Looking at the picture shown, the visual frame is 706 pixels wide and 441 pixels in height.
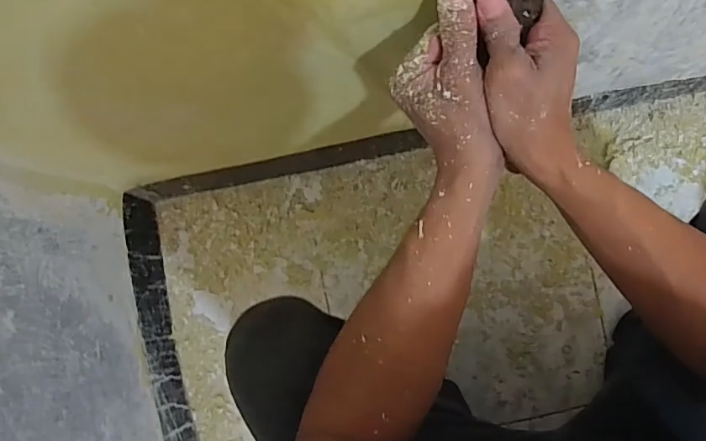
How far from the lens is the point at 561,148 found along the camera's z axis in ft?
0.995

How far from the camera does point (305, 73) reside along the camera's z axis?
43.2cm

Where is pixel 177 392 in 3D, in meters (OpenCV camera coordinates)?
(-0.308, 0.303, 0.824)

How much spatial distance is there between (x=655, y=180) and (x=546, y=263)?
20.5 centimetres

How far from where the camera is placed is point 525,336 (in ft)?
2.317

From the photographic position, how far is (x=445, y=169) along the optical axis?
0.337m

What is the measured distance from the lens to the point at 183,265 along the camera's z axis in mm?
851

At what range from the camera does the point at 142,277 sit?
2.624 ft

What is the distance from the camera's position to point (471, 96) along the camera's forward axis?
30.5 cm

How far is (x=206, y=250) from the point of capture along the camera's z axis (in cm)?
84.3

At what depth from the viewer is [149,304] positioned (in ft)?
2.626

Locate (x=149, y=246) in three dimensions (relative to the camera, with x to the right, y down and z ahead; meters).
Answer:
(-0.350, 0.054, 0.839)

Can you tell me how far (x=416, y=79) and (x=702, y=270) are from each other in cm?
23.4

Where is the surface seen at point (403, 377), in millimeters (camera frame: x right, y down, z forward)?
(32, 110, 350)
